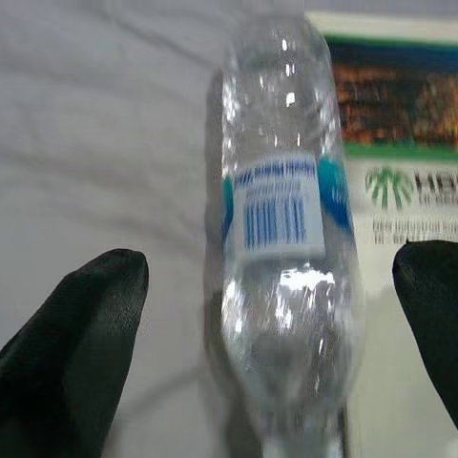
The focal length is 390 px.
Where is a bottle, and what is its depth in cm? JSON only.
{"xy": [291, 304], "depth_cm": 11.9}
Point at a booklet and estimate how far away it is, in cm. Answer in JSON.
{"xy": [444, 99], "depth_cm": 19.8}
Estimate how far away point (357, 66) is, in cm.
20.0
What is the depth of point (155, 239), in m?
0.154
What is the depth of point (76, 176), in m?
0.160
